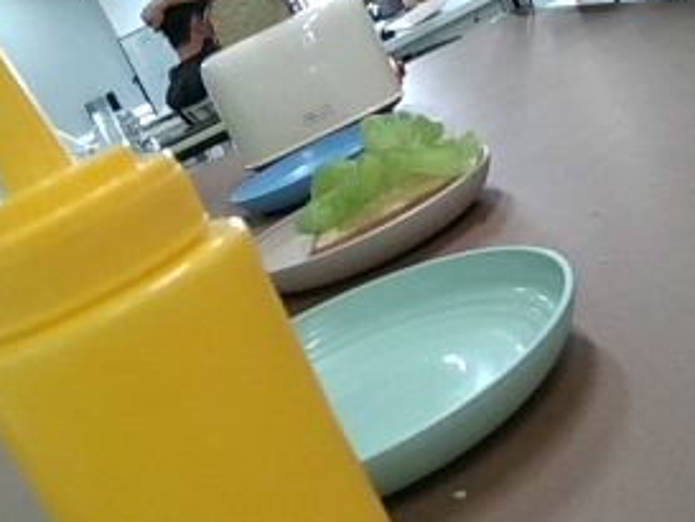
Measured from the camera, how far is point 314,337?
19.43 inches

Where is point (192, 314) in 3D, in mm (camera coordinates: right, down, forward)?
(-21, 7, 131)

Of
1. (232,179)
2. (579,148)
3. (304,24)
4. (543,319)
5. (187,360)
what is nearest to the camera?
(187,360)

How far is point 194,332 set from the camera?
0.131 meters

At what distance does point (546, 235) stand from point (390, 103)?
30.31 inches

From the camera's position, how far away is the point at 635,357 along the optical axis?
14.00 inches

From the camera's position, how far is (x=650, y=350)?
1.171 ft

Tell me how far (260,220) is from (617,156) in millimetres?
450

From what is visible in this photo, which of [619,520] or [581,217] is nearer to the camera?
[619,520]

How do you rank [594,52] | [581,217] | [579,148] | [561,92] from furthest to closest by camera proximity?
[594,52], [561,92], [579,148], [581,217]

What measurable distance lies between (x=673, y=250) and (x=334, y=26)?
871 mm

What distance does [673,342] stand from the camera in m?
0.353

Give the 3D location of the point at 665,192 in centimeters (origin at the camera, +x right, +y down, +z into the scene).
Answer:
(16.6, -3.5, 51.7)

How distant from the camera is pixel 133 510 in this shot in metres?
0.133

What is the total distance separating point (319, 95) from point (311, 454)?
1139 millimetres

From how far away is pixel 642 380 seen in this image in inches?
13.26

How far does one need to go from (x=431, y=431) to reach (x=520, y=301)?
132 mm

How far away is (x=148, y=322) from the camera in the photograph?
0.128m

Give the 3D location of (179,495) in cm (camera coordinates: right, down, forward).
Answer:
(-2.3, 3.2, 13.2)

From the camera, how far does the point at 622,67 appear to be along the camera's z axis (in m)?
0.899

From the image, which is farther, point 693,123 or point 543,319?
point 693,123

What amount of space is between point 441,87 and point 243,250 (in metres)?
1.204

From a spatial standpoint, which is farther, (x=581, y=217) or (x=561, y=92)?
(x=561, y=92)
